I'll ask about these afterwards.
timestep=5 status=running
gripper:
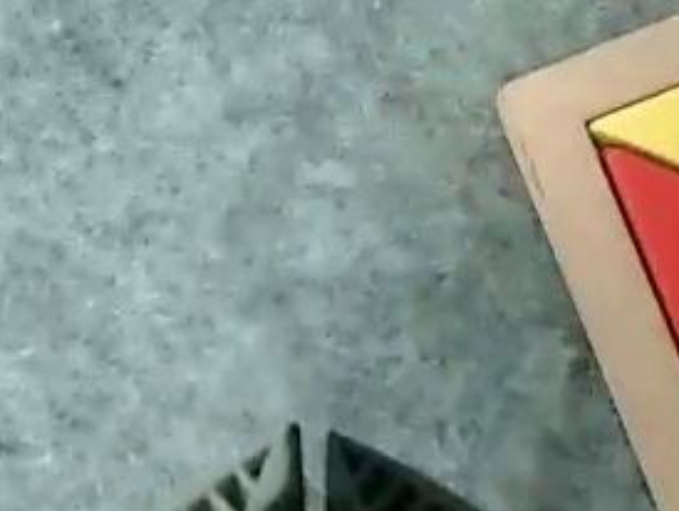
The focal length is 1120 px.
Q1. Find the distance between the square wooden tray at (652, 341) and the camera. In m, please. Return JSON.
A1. {"estimate_m": 0.158}

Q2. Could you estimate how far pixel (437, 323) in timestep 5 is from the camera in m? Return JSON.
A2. {"estimate_m": 0.168}

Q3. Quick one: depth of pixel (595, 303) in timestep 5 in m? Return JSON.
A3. {"estimate_m": 0.160}

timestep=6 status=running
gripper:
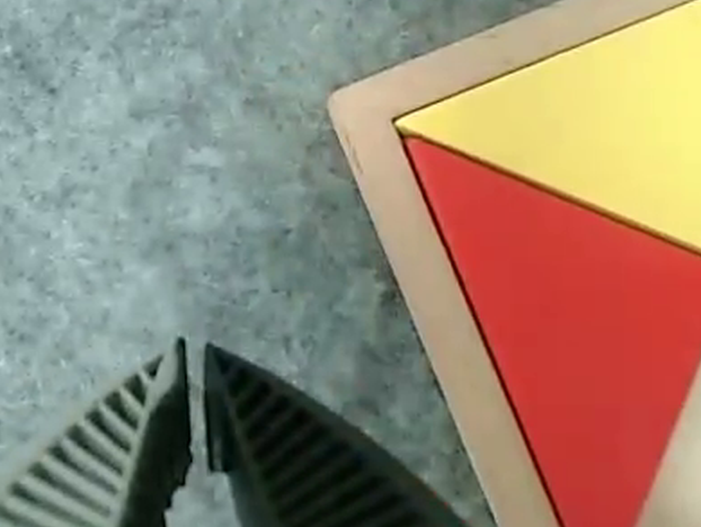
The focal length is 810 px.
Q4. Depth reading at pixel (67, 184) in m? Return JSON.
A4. {"estimate_m": 0.168}

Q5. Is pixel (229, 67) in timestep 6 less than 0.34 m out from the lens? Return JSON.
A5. {"estimate": true}

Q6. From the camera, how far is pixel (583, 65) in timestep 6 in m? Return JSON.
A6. {"estimate_m": 0.170}

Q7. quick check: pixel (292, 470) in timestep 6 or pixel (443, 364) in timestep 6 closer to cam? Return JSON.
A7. {"estimate": "pixel (292, 470) in timestep 6"}

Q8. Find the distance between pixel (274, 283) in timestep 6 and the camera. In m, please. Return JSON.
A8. {"estimate_m": 0.168}

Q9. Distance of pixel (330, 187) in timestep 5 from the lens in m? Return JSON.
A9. {"estimate_m": 0.173}

